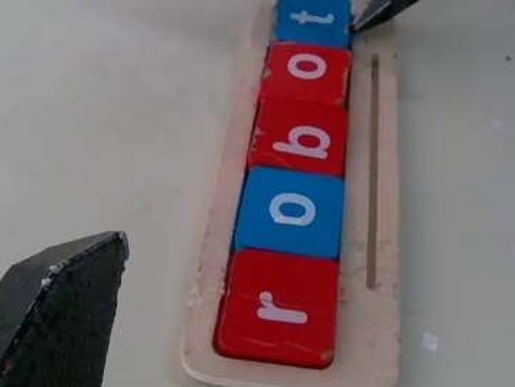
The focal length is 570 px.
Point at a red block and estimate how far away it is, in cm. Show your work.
Pixel: (277, 319)
Opposite edges: (224, 301), (334, 316)
Span in the image = √((334 - 224)² + (316 - 301)²) = 111 px
True span ≈ 3.2 cm
Depth = focal length · true span / span in the image = 570 · 3.2 / 111 = 16.4 cm
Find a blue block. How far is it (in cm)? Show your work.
Pixel: (290, 214)
Opposite edges: (240, 207), (341, 217)
Span in the image = √((341 - 240)² + (217 - 207)²) = 101 px
True span ≈ 3.2 cm
Depth = focal length · true span / span in the image = 570 · 3.2 / 101 = 18.1 cm
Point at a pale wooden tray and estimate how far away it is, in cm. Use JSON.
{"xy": [361, 374], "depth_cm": 15.9}
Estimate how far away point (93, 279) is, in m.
0.087
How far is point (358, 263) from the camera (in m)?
0.179
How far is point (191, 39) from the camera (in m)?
0.239
